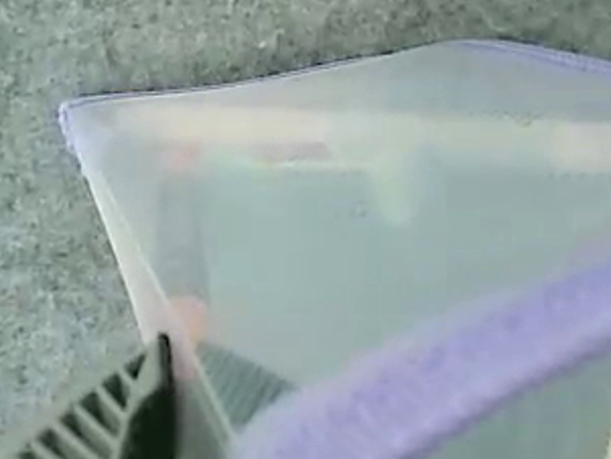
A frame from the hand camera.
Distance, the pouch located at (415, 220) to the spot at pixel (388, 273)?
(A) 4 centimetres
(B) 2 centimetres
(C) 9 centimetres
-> (B)
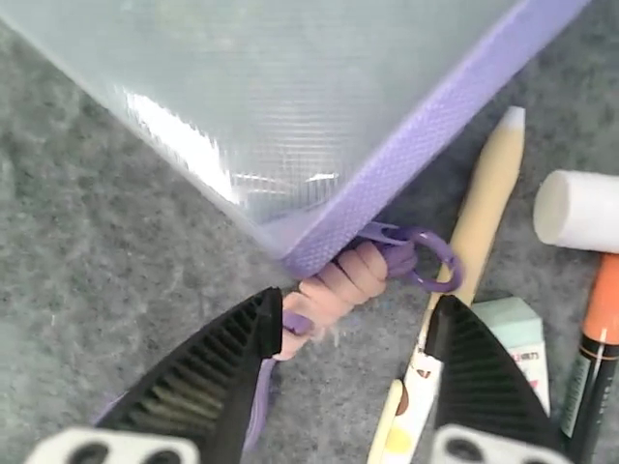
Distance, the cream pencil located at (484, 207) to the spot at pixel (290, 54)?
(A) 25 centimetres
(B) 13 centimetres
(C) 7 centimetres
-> (C)
